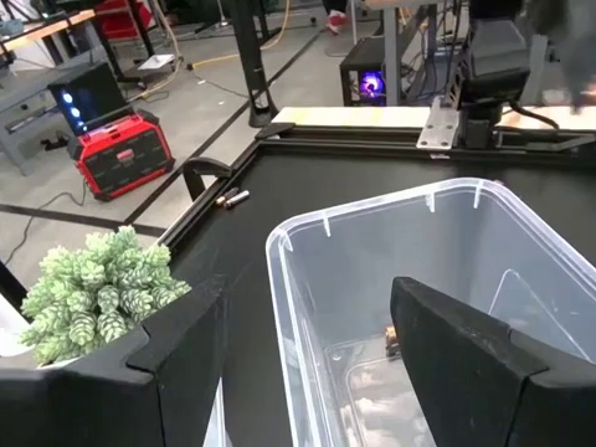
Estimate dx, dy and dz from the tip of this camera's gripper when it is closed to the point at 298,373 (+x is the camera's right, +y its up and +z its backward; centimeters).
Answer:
(-0.4, -6.5, -11.8)

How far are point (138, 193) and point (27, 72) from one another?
5.951ft

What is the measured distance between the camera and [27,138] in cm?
299.4

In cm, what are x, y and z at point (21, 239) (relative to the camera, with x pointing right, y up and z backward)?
(-158.3, -8.8, -219.6)

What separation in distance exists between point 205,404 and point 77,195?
2.788 m

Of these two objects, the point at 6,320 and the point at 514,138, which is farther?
the point at 6,320

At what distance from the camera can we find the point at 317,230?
32.9 centimetres

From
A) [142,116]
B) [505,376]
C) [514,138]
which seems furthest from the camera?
[142,116]

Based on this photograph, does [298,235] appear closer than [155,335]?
No

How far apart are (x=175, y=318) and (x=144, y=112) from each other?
9.054 feet

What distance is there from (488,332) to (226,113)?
3234mm

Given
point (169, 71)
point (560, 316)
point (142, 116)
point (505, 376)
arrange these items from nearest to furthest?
1. point (505, 376)
2. point (560, 316)
3. point (142, 116)
4. point (169, 71)

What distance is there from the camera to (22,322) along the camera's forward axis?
1581 mm

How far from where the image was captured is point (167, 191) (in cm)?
233.4

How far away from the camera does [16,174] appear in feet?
9.609

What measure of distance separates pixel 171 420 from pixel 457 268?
0.342m

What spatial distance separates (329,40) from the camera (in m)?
4.123

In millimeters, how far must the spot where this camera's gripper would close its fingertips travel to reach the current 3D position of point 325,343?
301

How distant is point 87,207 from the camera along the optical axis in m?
2.358

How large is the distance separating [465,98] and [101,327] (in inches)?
21.96

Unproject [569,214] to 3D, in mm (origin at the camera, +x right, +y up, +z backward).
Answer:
(332, 11, -508)

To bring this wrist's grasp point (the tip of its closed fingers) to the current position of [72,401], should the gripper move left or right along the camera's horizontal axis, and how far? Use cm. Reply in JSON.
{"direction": "left", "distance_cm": 2.6}

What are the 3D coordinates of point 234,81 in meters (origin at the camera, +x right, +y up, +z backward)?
(-0.604, 1.328, -3.732)

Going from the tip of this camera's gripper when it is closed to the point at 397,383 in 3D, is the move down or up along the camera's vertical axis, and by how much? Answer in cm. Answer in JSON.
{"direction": "down", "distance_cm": 12.4}

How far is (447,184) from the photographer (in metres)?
0.333

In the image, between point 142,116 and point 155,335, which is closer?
point 155,335

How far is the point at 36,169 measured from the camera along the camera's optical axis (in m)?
2.943
